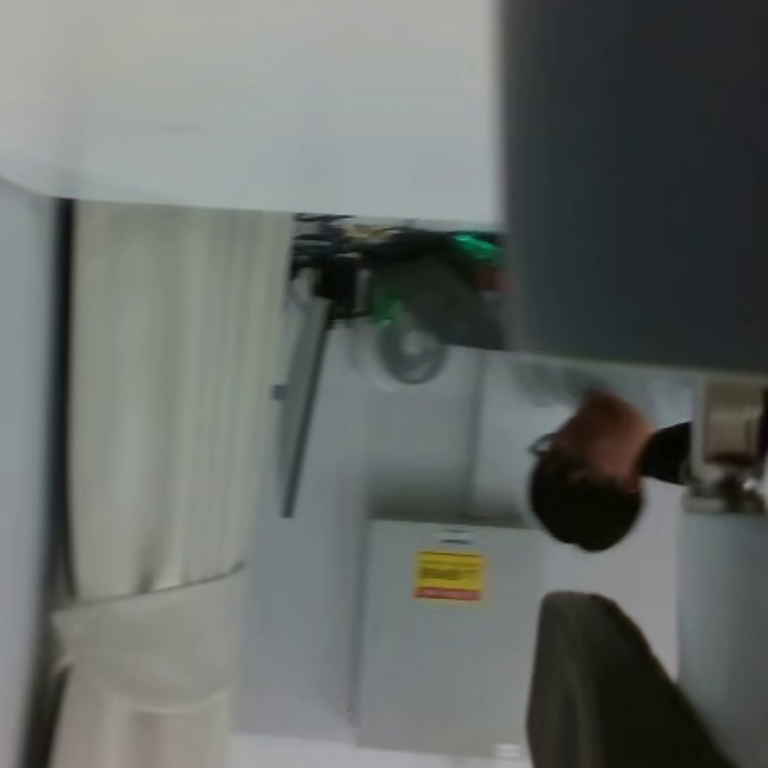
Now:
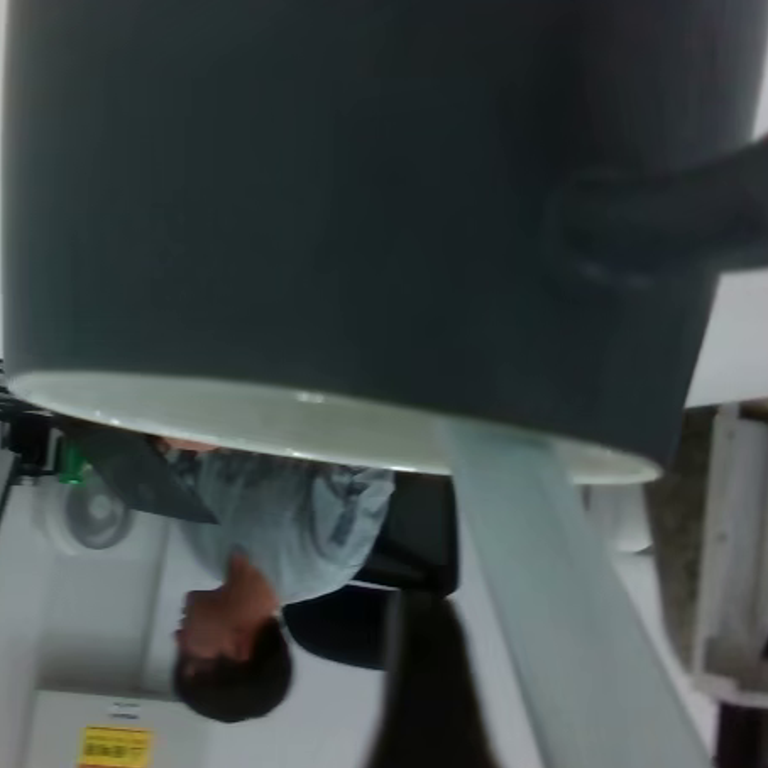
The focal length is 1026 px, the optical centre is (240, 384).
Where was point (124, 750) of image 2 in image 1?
[458, 573]
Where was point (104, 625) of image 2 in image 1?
[427, 457]
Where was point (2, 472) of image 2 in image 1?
[316, 318]
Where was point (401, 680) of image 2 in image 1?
on the gripper
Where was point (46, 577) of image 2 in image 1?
[366, 414]
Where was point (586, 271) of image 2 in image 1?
moved
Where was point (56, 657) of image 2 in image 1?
[384, 489]
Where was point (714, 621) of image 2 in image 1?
out of view
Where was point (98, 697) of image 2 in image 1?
[429, 525]
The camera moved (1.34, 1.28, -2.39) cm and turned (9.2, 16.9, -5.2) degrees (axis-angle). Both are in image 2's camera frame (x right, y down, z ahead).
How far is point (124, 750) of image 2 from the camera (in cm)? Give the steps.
Match in image 1: (458, 573)
Lens distortion: small
Without the rotation = (458, 573) rotated by (-9.2, -16.9, 5.2) degrees = (128, 752)
Parallax in x = 128 - 124 = 4 px, too small to triangulate
Depth by eye ≈ 354.6 cm
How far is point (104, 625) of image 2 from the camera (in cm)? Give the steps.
Match in image 1: (427, 457)
Lens distortion: small
Without the rotation = (427, 457) rotated by (-9.2, -16.9, 5.2) degrees = (107, 629)
Parallax in y = 629 - 625 = 4 px, too small to triangulate
Depth by eye ≈ 354.6 cm
